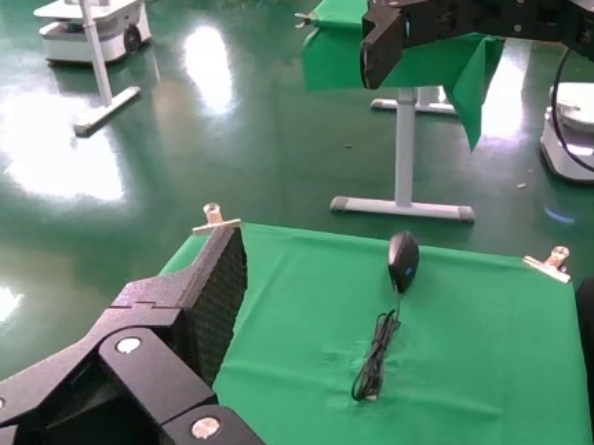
Looking at this photo, what's the depth of the spot at [28, 310], in cm?
About 189 cm.
Which is nearer in depth, the spot at [383, 138] or the mouse located at [404, 261]?
The mouse located at [404, 261] is closest.
What depth would a depth sensor at the camera report for the spot at [168, 43], in cm?
The camera is 383 cm from the spot at [168, 43].
Say whether the spot at [283, 83] is located less than 200 cm from the camera that shot this. (yes/no)
no
Can you tell how far the spot at [383, 164] is from the camera, in cm?
Estimated at 250 cm.
In this picture, how far from the camera is the spot at [359, 323], in cm?
Around 78 cm.
Estimate depth: the spot at [188, 280]. I need it in cm.
It's 14 cm away.
How far would I have to move to get from the mouse located at [404, 261] to the spot at [28, 310] in a straight line, in cm?
Around 142 cm, point to point.
